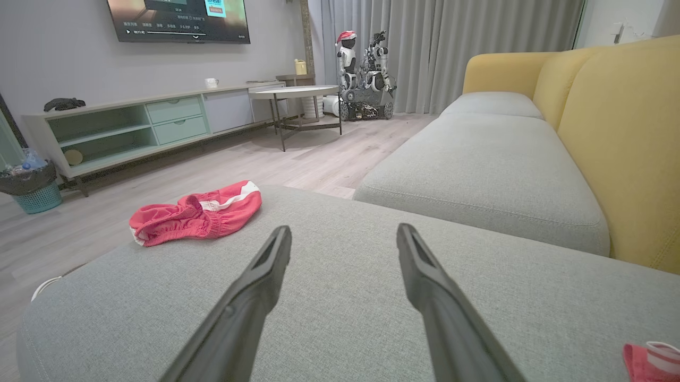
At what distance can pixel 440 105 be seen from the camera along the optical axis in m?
3.433

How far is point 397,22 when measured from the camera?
3.256 meters

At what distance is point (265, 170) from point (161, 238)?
4.785 ft

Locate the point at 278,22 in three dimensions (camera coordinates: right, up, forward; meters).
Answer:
(-0.715, 2.214, 2.984)

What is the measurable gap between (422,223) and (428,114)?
3.462 m

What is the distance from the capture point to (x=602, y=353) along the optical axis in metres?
0.215

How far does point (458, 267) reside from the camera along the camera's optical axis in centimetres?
32.3

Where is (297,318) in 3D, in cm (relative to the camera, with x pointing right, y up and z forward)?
(-4.5, -11.2, 27.5)

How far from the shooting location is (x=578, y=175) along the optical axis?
661 millimetres

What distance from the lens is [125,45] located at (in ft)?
5.958

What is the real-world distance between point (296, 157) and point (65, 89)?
5.080 ft

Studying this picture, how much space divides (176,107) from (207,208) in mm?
1956

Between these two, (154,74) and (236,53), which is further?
(236,53)

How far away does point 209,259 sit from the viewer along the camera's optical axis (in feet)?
1.234

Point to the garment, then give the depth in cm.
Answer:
(198, 214), 44.4 cm

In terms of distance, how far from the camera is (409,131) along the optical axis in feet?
8.597

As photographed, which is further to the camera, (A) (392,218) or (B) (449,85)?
(B) (449,85)

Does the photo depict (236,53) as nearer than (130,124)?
No
